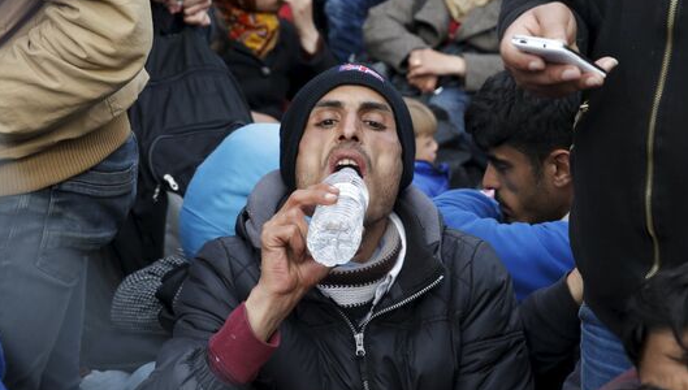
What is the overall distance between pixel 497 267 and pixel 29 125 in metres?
1.03

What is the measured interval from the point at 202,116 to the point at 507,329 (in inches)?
52.8

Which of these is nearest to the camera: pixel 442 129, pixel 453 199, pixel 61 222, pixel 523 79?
pixel 523 79

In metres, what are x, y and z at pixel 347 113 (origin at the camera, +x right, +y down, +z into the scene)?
(0.01, -0.18, 3.02)

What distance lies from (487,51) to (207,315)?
2.66 m

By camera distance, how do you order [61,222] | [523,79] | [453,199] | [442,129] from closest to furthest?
1. [523,79]
2. [61,222]
3. [453,199]
4. [442,129]

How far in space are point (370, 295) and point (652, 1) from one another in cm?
99

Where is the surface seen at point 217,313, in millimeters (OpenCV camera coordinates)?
(-260, 245, 2809)

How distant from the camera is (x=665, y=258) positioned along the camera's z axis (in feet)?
7.20

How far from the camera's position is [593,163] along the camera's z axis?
2260 mm

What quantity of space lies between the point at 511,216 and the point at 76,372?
4.15 feet

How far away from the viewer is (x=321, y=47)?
5.72 m

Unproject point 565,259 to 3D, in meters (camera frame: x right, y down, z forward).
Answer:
(0.53, 0.16, 3.29)

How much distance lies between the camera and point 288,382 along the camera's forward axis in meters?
2.75

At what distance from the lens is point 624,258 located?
88.3 inches

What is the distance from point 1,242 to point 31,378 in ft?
0.96

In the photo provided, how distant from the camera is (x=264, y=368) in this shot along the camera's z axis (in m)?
2.75

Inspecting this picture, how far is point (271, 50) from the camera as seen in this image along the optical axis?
216 inches

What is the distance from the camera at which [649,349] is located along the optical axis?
2.09 meters

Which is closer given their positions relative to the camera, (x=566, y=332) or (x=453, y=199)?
(x=566, y=332)

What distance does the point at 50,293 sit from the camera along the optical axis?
2795 millimetres

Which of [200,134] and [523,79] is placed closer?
[523,79]

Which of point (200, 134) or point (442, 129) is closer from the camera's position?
point (200, 134)
